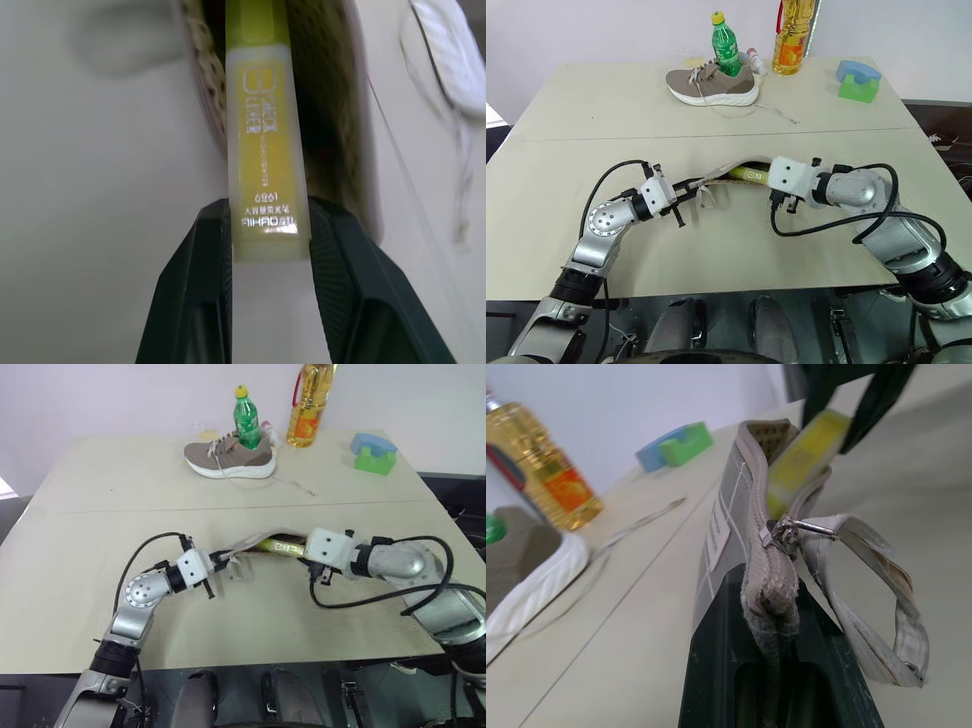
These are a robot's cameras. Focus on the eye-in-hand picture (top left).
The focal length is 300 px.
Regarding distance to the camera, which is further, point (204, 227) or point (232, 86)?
point (232, 86)

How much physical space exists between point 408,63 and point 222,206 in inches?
12.77

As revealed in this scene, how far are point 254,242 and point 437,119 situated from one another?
0.319 meters

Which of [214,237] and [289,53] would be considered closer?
[214,237]

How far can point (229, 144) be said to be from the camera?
0.326 ft

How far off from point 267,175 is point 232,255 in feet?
0.086

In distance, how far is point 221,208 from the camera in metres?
0.085

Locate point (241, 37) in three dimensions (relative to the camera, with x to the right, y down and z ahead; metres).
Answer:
(0.000, -0.053, 0.108)

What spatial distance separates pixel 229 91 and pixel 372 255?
7.0 cm

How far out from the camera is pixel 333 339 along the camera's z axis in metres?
0.069

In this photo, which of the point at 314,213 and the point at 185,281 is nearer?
the point at 185,281

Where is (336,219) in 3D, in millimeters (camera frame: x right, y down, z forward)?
(24, 9, 75)

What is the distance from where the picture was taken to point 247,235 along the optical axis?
88 millimetres

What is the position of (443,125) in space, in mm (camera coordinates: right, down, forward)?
(219, -61, 320)

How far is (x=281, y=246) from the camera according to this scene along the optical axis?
8.7cm

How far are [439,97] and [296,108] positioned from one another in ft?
1.029

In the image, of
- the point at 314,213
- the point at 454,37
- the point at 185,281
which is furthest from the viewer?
the point at 454,37

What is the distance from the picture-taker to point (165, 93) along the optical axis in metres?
0.163

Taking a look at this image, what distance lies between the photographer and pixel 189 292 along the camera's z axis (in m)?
0.060

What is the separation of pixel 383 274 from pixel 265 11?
0.098 m

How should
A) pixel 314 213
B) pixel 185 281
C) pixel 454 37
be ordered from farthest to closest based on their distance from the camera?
pixel 454 37
pixel 314 213
pixel 185 281

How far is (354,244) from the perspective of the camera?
67 millimetres

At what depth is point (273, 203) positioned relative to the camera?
90mm
